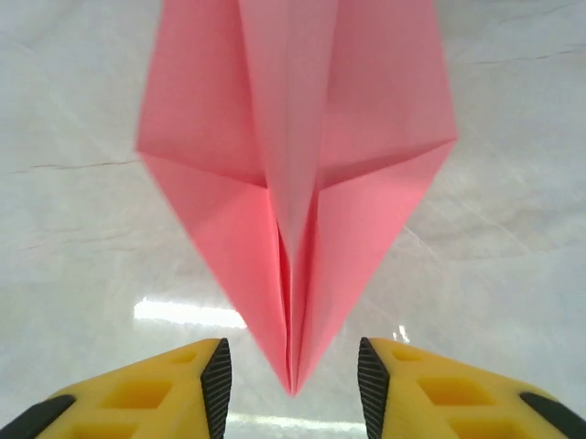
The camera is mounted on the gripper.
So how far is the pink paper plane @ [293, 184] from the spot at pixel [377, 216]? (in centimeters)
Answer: About 3.7 centimeters apart.
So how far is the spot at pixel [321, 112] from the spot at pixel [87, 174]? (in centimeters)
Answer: About 9.4 centimeters apart.
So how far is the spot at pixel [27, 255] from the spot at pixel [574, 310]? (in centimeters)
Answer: About 23.8 centimeters apart.
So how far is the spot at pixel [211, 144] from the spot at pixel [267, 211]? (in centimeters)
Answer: About 3.3 centimeters apart.
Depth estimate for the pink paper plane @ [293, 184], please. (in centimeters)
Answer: I'd estimate 13.1 centimeters.
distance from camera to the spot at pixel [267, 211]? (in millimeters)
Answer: Close to 142 millimeters.
